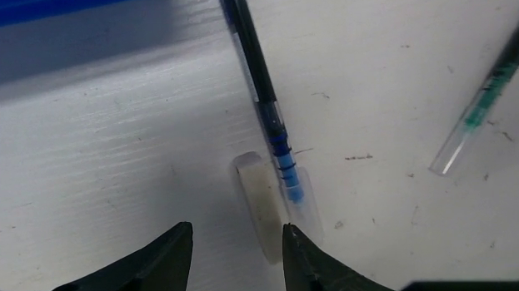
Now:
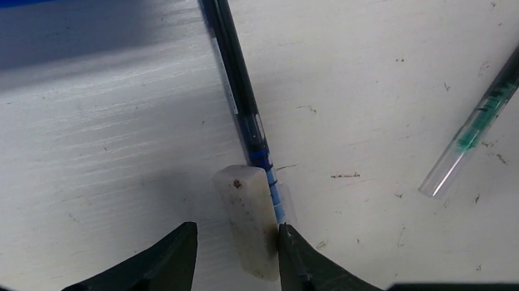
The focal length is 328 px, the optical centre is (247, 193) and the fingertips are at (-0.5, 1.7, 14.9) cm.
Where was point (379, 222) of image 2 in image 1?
[393, 201]
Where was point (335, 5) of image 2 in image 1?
out of view
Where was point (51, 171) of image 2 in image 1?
[92, 161]
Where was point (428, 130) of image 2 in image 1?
[435, 111]
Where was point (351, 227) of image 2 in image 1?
[366, 207]
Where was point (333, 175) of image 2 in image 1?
[347, 157]
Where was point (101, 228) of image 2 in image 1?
[135, 213]
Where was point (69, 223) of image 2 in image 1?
[108, 208]
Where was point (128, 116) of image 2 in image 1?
[159, 108]
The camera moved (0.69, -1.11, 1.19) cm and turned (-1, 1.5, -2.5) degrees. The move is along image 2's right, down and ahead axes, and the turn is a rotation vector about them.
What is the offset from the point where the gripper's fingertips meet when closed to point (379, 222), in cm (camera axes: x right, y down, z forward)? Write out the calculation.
Match in image 1: (393, 201)
Lens distortion: small
With the camera's turn undone = (393, 201) rotated by (1, -1.5, 2.5) degrees = (382, 201)
Disparity in y = 201 - 222 = -21 px
Pixels from centre = 201 - 193 = 8 px
Depth = (focal length × move down - pixels from centre × move ahead) / disparity = (328 × (-1.11) - 8 × 1.19) / (-21) = (-364.08 - 9.52) / (-21) = -373.6 / (-21) = 17.8 cm
Right of the camera = (x - centre x) × depth / focal length = (379 - 247) × 17.8 / 328 = 7.2 cm
Down from the camera = (y - centre y) × depth / focal length = (222 - 193) × 17.8 / 328 = 1.6 cm
Offset = (right, down, depth) - fingertips = (7.2, 1.6, 17.8) - (-0.5, 1.7, 14.9) = (7.7, -0.1, 2.9) cm
Would closing now pinch that exact spot? no
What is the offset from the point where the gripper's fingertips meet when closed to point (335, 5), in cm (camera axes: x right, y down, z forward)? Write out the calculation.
Match in image 1: out of view, so can't triangulate
Depth ≈ 13.2 cm
Right of the camera = (x - centre x) × depth / focal length = (335 - 247) × 13.2 / 328 = 3.5 cm
Down from the camera = (y - centre y) × depth / focal length = (5 - 193) × 13.2 / 328 = -7.6 cm
Offset = (right, down, depth) - fingertips = (3.5, -7.6, 13.2) - (-0.5, 1.7, 14.9) = (4.0, -9.3, -1.7) cm
Would closing now pinch that exact spot? no
